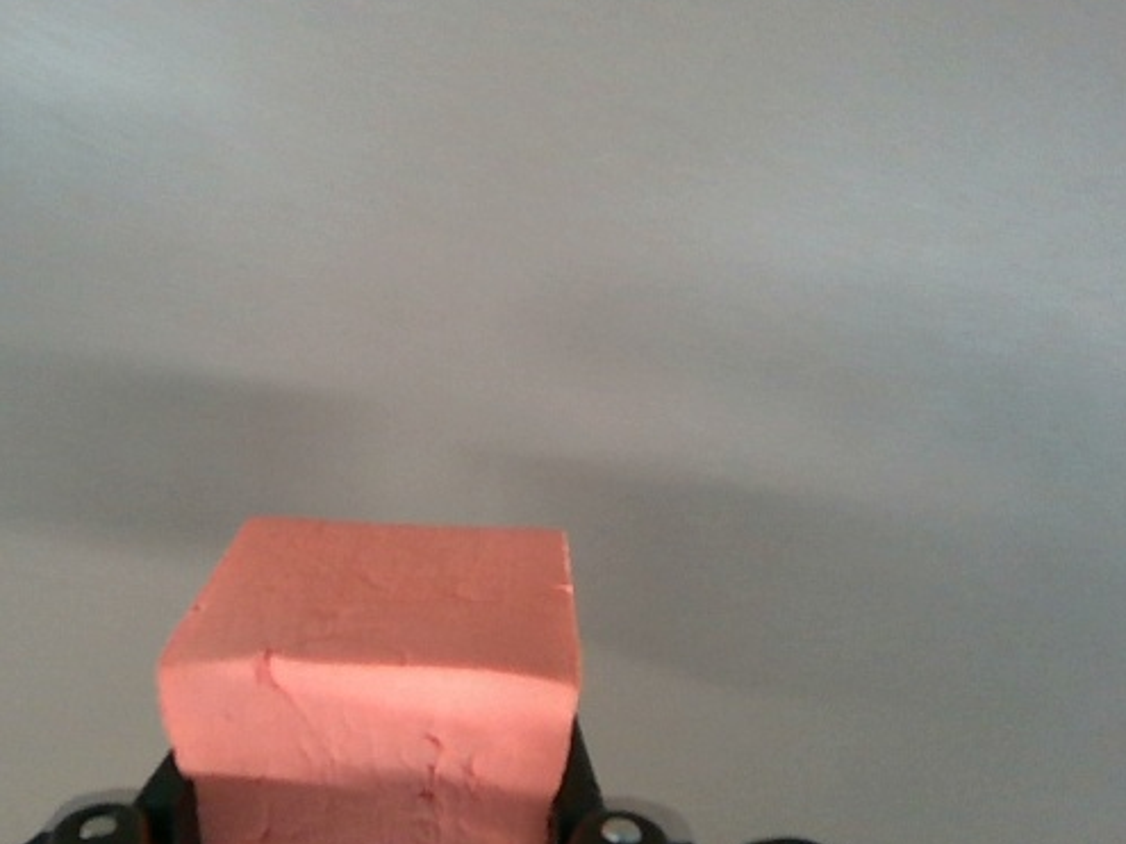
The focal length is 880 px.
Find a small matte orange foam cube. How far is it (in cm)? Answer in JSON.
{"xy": [371, 679], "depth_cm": 12.4}
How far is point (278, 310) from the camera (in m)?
0.297
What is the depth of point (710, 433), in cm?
29.9
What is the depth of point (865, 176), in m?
0.274
